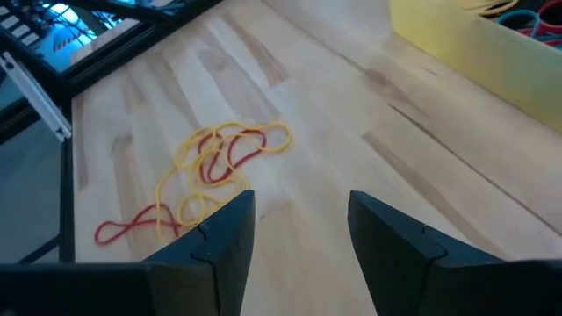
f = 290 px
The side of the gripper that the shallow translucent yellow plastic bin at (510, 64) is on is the right.
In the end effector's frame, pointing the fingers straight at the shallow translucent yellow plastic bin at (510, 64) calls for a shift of 6.5 inches to the right and 1.8 inches up.
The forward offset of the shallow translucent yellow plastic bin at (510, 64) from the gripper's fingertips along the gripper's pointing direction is 5.2 inches.
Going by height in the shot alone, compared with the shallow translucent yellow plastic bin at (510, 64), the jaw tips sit lower.
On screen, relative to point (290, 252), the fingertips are higher.
